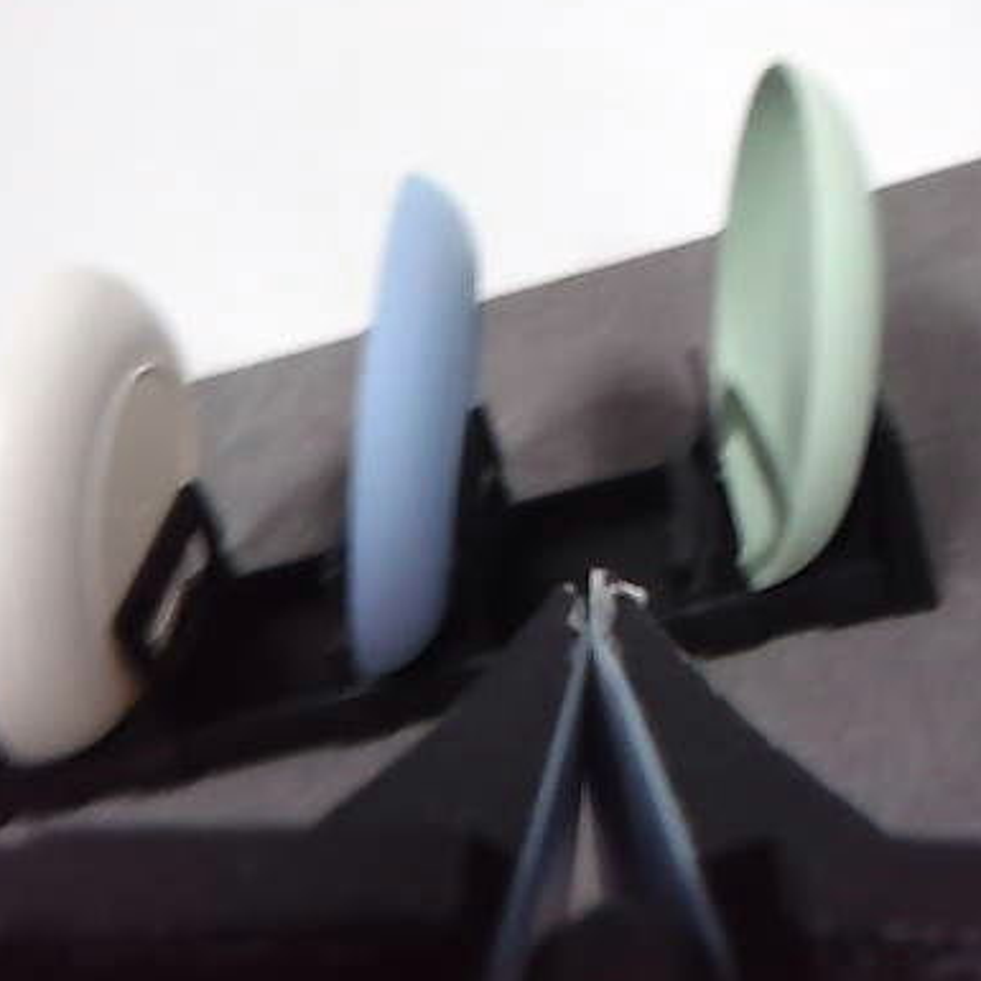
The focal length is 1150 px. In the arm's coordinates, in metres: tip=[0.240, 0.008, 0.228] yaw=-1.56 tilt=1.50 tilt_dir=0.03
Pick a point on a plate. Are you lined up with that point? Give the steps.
Plate: at (70, 505)
Going straight down, the gripper lands: below the picture
Offset right in the picture ≈ -0.207 m
Offset up in the picture ≈ 0.228 m
Picture right, in the arm's axes = (cos(yaw), sin(yaw)) = (cos(-1.56), sin(-1.56)) = (0.011, -1.000)
Picture up, in the arm's axes = (-sin(yaw), cos(yaw)) = (1.000, 0.011)
Move = offset right · picture right + offset up · picture up = -0.207 · (0.011, -1.000) + 0.228 · (1.000, 0.011) = (0.226, 0.210) m
Target = tip + move = (0.240, 0.008) + (0.226, 0.210) = (0.466, 0.218) m
Distance to move = √(0.226² + 0.210²) = 0.309 m
Lined up (within 0.02 m)? 0.309 ≥ 0.02, so no
